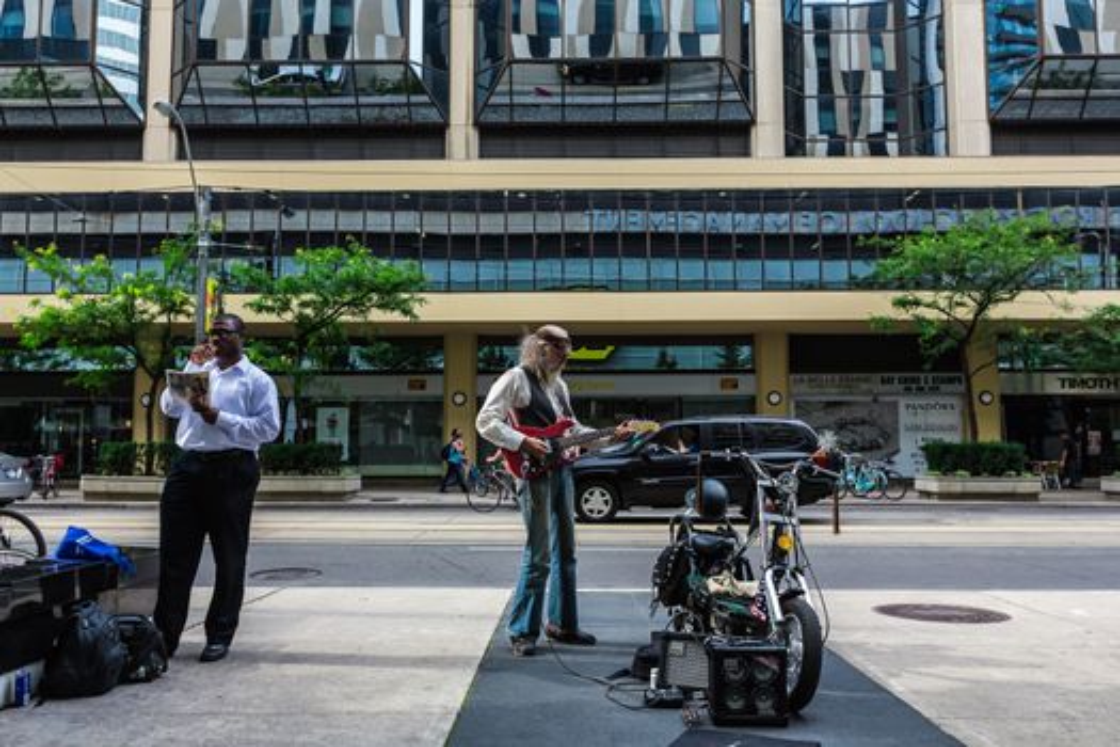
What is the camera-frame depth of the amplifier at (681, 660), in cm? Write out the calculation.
Edge pixels: (684, 633), (684, 689)
Real span across the view ≈ 25.0 cm
Apparent span = 689 − 633 = 56 px
Focal length ≈ 910 px
Distance from the camera = focal length × real span / apparent span = 910 × 25.0 / 56 = 406.2 cm
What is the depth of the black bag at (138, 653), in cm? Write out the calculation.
Edge pixels: (141, 615), (141, 682)
Real span across the view ≈ 33.4 cm
Apparent span = 682 − 615 = 67 px
Distance from the camera = focal length × real span / apparent span = 910 × 33.4 / 67 = 453.6 cm
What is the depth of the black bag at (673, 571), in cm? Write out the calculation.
Edge pixels: (673, 544), (667, 607)
Real span across the view ≈ 32.9 cm
Apparent span = √((673 − 667)² + (607 − 544)²) = 63 px
Distance from the camera = focal length × real span / apparent span = 910 × 32.9 / 63 = 475.2 cm
